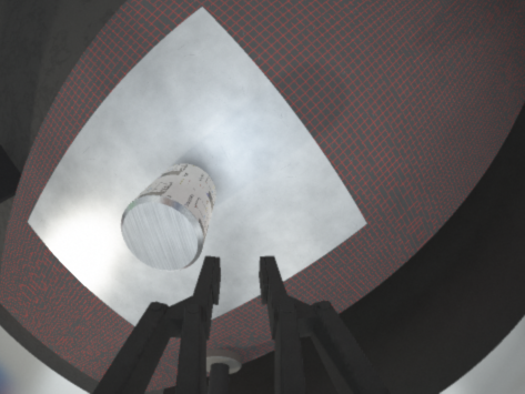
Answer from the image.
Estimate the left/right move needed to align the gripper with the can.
2.1 in left

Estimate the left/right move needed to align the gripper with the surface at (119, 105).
5.8 in left

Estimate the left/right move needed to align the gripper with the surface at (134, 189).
5.3 in left

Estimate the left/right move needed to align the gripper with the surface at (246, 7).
0.3 in right

